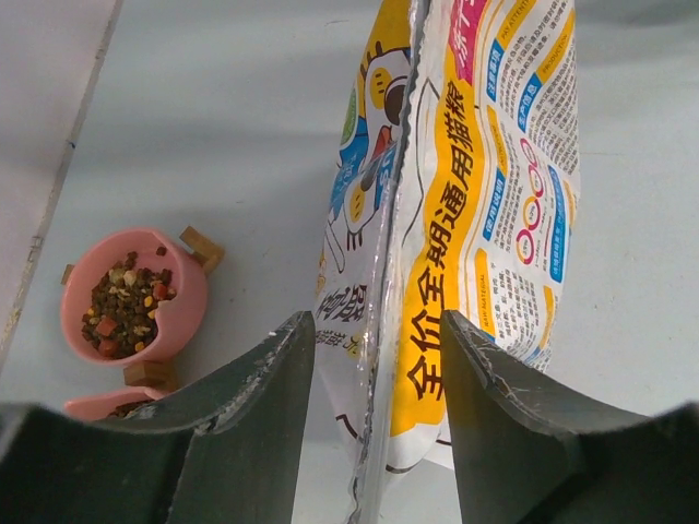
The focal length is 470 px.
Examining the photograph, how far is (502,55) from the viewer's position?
244 mm

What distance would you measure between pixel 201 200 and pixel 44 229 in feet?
0.676

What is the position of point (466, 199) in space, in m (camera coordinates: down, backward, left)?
(-0.026, -0.196, -0.050)

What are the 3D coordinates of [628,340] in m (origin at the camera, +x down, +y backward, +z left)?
(0.062, -0.357, -0.221)

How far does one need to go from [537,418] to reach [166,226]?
0.505m

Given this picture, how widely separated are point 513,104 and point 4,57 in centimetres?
56.2

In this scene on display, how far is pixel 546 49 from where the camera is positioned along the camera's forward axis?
0.250m

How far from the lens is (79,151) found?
0.592 meters

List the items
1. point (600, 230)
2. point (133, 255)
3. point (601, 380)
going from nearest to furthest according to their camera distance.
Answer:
point (601, 380), point (600, 230), point (133, 255)

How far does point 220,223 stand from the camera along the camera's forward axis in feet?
1.631

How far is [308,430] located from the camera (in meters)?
0.403

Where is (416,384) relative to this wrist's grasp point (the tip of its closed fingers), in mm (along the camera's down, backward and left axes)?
(24, -16, -16)

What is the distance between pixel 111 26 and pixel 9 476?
76.4 cm

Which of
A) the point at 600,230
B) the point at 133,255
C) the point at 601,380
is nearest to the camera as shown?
the point at 601,380

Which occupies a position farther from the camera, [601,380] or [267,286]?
[267,286]

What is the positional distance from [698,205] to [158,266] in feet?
1.605

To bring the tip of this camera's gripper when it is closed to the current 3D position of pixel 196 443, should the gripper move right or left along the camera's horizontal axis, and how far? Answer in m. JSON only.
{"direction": "left", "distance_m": 0.026}

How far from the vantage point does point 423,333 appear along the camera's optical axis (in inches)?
6.87

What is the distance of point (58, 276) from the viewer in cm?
53.4

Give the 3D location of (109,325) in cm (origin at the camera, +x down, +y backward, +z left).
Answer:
(5.7, -43.3, 21.4)

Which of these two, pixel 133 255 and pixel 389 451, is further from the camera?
pixel 133 255

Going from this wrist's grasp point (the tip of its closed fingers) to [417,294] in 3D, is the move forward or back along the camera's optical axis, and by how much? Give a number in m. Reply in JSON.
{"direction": "forward", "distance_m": 0.028}

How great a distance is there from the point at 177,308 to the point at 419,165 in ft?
1.004

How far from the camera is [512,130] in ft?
0.813

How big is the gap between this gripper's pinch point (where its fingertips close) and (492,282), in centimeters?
8.4

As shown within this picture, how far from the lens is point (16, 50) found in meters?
0.549

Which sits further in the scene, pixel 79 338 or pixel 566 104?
pixel 79 338
